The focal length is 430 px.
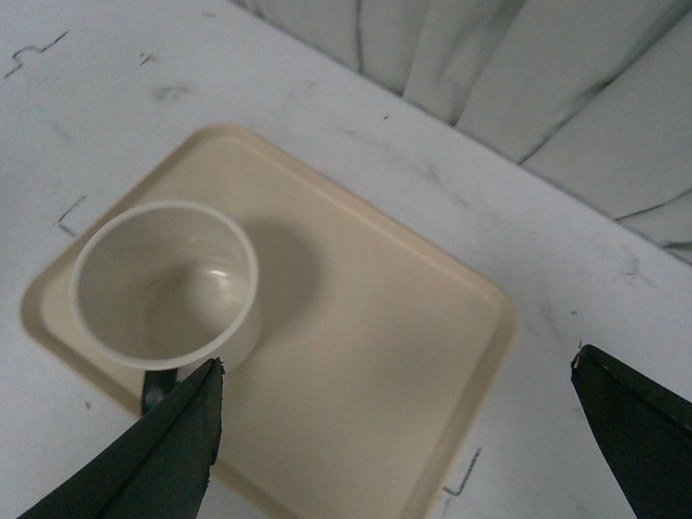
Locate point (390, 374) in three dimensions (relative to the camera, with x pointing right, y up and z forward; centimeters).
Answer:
(3.1, -7.8, 30.6)

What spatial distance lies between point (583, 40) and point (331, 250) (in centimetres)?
21.6

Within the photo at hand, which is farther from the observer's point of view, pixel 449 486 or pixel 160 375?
pixel 449 486

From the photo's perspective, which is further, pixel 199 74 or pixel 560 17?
pixel 199 74

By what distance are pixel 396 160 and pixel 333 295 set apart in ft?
0.467

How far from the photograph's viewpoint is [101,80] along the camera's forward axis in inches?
14.83

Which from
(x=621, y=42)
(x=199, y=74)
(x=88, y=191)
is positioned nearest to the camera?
(x=621, y=42)

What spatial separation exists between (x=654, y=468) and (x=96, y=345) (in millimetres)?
219

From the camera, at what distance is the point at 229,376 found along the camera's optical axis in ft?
0.955

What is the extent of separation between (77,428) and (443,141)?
0.365 meters

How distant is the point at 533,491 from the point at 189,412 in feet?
0.949

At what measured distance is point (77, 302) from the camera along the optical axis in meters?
0.215

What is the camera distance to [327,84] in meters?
0.411

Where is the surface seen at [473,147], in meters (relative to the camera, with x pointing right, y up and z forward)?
(0.118, 0.110, 0.402)

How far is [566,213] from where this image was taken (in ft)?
1.264

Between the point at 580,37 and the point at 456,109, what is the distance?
132 mm

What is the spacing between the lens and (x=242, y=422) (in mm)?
281

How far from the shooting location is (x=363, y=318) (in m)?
0.320

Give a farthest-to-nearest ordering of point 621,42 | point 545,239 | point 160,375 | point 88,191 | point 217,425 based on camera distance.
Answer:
1. point 545,239
2. point 88,191
3. point 621,42
4. point 160,375
5. point 217,425

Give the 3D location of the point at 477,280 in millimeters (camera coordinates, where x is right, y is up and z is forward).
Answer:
(103, -12, 338)

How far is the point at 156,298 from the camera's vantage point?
30.3 centimetres

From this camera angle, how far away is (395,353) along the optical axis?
31.3 cm

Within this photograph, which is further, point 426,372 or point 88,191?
point 88,191
